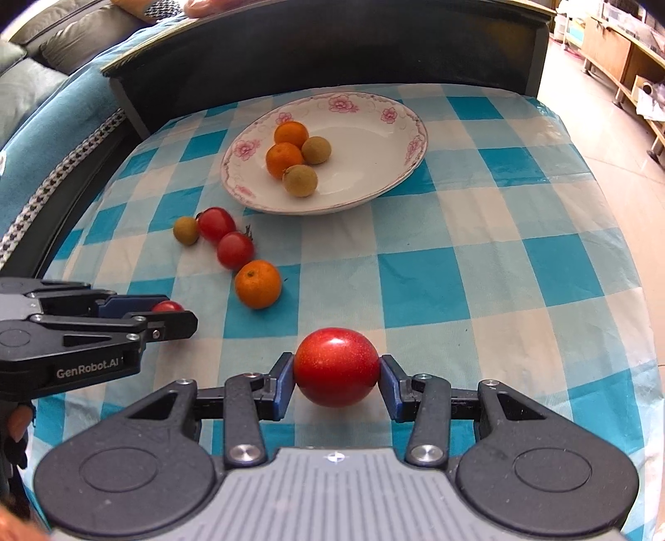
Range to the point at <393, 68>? 31.5 cm
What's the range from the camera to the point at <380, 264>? 21.4 cm
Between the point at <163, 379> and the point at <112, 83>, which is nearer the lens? the point at <163, 379>
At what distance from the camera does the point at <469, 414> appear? 8.8 cm
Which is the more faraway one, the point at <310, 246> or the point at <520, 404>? the point at <310, 246>
